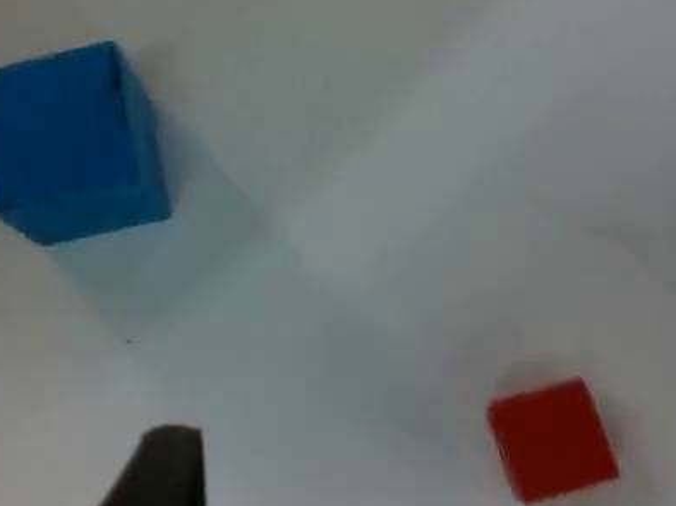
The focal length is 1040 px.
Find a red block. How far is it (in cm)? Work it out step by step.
Position in the image: (551, 438)
Edge pixels: (534, 388), (569, 493)
Size in pixels = sqrt((569 - 534)^2 + (493 - 388)^2) = 111 px
Real size ≈ 3.1 cm
Distance from the camera = focal length * real size / size in pixels = 1040 * 3.1 / 111 = 29.0 cm
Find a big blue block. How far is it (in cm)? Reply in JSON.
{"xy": [67, 141], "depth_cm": 32.1}
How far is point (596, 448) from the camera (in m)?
0.31
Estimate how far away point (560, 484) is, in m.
0.31
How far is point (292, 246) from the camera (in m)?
0.36
